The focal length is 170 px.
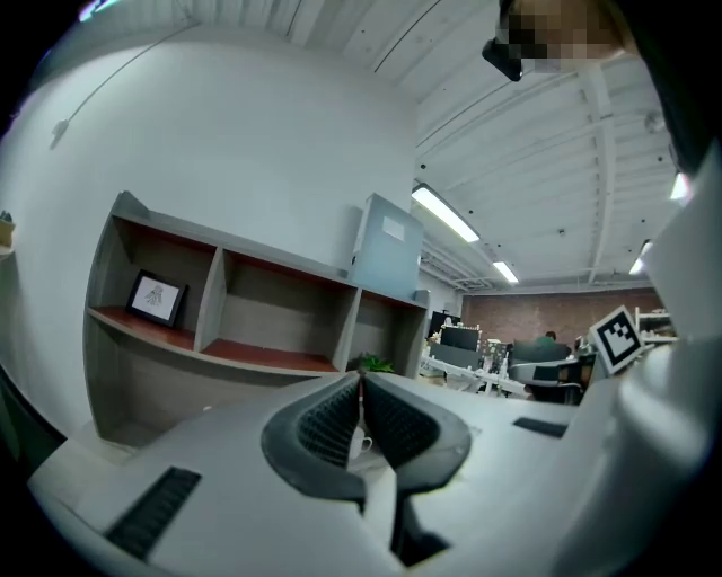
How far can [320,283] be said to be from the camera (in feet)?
1.478

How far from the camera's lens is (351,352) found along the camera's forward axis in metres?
0.549

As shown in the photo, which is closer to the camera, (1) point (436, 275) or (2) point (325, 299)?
(2) point (325, 299)

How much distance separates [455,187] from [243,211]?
231.0cm

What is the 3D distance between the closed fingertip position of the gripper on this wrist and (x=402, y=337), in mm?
517

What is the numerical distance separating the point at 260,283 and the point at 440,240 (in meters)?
3.311

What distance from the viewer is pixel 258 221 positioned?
0.436 meters

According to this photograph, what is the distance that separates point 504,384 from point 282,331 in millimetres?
2362

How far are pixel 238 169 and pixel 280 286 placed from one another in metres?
0.406

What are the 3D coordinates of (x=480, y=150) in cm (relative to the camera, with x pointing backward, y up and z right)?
(-119.4, 137.7, 118.1)

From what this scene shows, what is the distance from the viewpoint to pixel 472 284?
4.283m

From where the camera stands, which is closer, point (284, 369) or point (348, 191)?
point (284, 369)

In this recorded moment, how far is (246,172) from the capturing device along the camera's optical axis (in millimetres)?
413

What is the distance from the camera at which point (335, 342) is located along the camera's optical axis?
1.487ft

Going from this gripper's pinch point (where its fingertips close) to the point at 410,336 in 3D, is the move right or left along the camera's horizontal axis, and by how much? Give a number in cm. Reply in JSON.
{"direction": "right", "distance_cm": 16.2}

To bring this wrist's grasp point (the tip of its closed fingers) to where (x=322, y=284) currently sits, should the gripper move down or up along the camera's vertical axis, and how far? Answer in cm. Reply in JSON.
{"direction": "up", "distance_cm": 6.6}

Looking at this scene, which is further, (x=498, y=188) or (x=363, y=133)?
(x=498, y=188)

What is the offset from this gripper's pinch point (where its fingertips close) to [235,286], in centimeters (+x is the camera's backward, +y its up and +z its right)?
(-29.1, 6.0, -34.7)

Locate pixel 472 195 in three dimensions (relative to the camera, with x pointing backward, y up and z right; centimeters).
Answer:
(-179.7, 120.9, 143.4)

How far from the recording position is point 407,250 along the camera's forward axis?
1.896 feet

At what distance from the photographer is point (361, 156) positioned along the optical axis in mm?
618

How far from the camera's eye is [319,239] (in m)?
0.525

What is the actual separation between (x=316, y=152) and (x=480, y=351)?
285.4cm

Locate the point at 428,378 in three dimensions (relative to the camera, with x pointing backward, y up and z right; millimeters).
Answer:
(-2601, -1522, 1152)

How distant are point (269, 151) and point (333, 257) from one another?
17.38 inches

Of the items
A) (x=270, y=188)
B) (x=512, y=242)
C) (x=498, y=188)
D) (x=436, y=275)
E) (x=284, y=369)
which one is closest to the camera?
(x=284, y=369)

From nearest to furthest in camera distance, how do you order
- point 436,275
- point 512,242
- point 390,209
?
point 390,209 < point 512,242 < point 436,275
